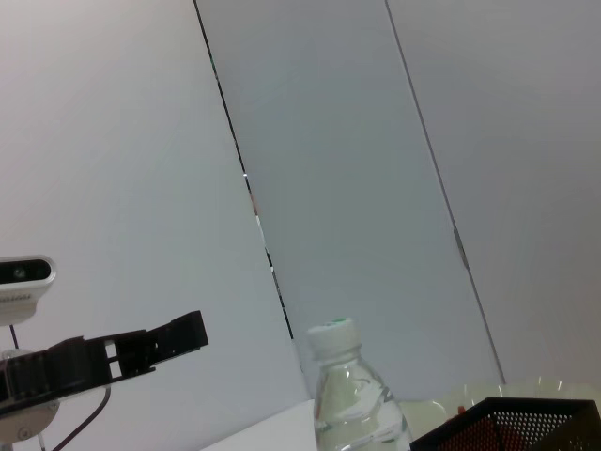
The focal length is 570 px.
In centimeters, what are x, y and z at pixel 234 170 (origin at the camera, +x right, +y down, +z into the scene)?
(-12.6, -9.8, 99.0)

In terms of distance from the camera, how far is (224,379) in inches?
35.93

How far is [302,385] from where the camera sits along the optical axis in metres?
0.971

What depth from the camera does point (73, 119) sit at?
883mm

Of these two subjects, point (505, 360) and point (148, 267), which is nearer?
point (505, 360)

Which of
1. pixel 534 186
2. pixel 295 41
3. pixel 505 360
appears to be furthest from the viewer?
pixel 295 41

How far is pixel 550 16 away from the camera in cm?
53.0

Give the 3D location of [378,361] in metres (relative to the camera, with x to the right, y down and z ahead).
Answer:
(0.104, 0.193, 0.818)

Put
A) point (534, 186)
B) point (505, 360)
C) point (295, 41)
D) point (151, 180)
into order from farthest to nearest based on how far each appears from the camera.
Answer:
point (151, 180)
point (295, 41)
point (505, 360)
point (534, 186)

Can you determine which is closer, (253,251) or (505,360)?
(505,360)

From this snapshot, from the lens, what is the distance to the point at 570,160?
0.543 metres

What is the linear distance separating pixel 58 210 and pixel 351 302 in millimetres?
454

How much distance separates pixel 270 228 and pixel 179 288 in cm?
18.1

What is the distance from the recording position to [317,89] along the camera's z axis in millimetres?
805

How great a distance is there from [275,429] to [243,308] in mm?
202

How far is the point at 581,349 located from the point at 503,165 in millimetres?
200

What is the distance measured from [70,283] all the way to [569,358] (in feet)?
2.180

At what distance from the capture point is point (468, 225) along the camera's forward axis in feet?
2.133

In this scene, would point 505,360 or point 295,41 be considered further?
point 295,41

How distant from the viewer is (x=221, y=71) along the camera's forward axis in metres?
0.994

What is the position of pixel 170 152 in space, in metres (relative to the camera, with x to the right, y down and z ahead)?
(-0.226, -0.122, 0.944)

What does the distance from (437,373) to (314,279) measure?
0.825 ft

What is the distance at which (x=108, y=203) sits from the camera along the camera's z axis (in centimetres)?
88.4
